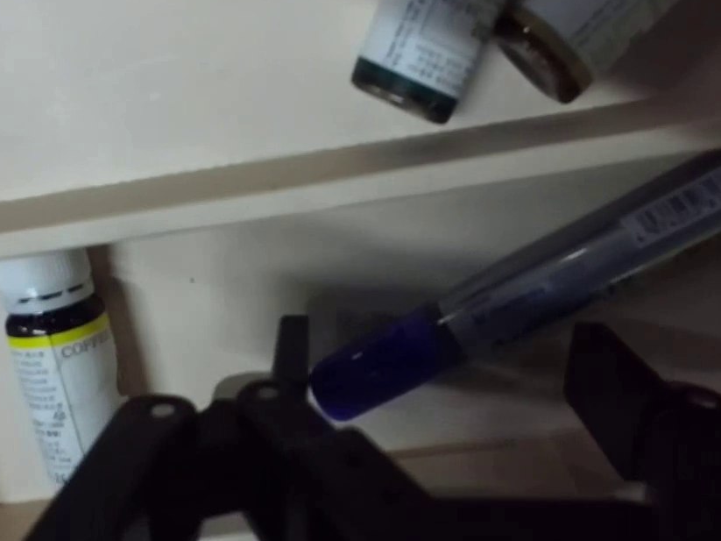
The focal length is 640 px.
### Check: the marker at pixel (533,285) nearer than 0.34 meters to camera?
Yes.

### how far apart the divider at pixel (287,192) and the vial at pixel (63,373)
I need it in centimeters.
approx 7.1 centimeters

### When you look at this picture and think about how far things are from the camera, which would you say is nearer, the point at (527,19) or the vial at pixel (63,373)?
The point at (527,19) is closer.

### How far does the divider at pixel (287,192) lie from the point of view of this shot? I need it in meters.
I'd estimate 0.136 meters.

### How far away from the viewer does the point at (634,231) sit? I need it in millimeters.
It's about 145 millimeters away.

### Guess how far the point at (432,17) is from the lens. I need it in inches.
The camera is 5.0 inches from the point at (432,17).

